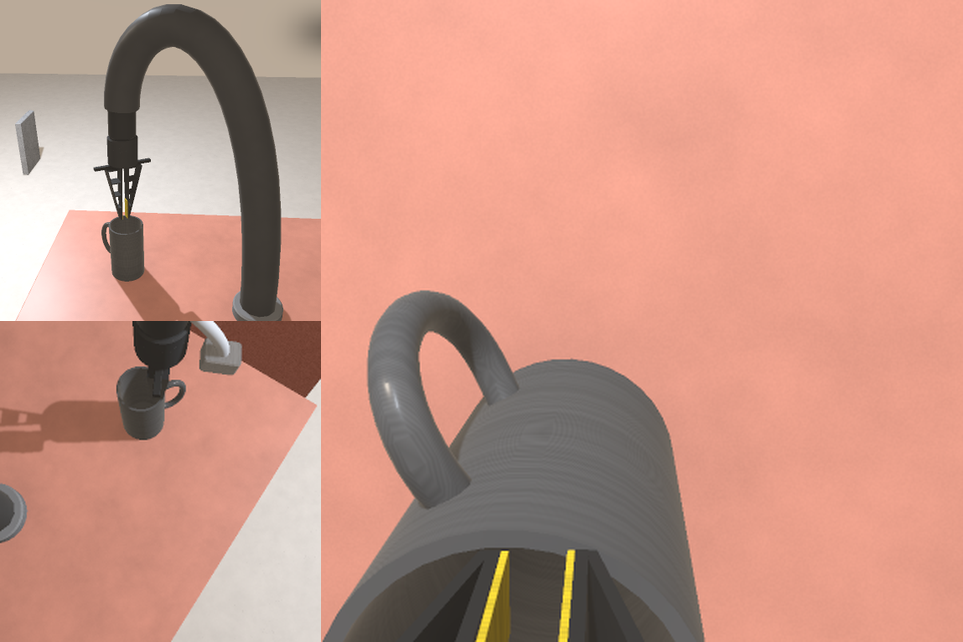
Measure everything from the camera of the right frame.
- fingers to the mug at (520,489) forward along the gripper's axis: 1.7 centimeters
